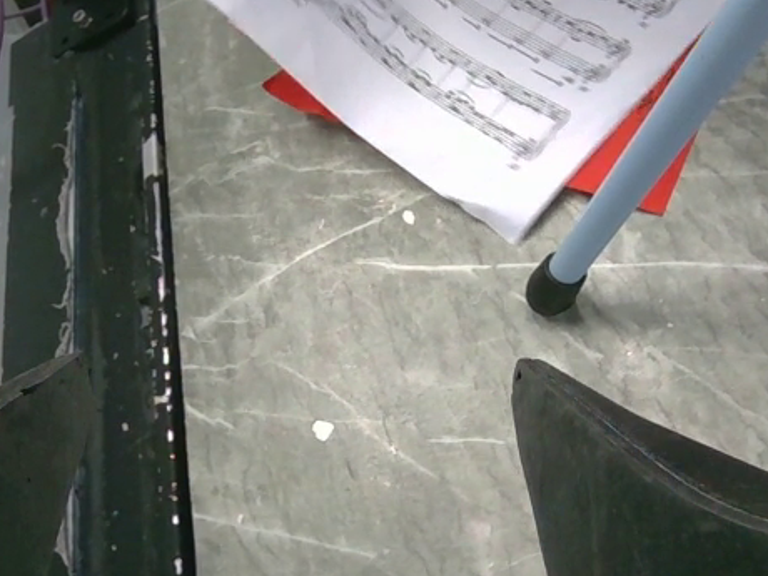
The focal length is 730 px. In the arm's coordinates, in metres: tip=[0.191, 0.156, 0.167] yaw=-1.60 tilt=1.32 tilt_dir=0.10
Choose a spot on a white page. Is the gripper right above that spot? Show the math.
White page: at (480, 14)
Going straight down, the gripper lands at: (489, 487)
Error right in the picture ≈ 0.017 m
Error up in the picture ≈ 0.230 m
Picture right, in the arm's axes = (cos(yaw), sin(yaw)) = (cos(-1.60), sin(-1.60)) = (-0.029, -1.000)
Picture up, in the arm's axes = (-sin(yaw), cos(yaw)) = (1.000, -0.029)
Move = error right · picture right + error up · picture up = 0.017 · (-0.029, -1.000) + 0.230 · (1.000, -0.029) = (0.230, -0.024) m
Target = tip + move = (0.191, 0.156) + (0.230, -0.024) = (0.421, 0.132) m
Length of the move = √(0.230² + (-0.024)²) = 0.231 m
Lined up (within 0.02 m)? 0.231 ≥ 0.02, so no
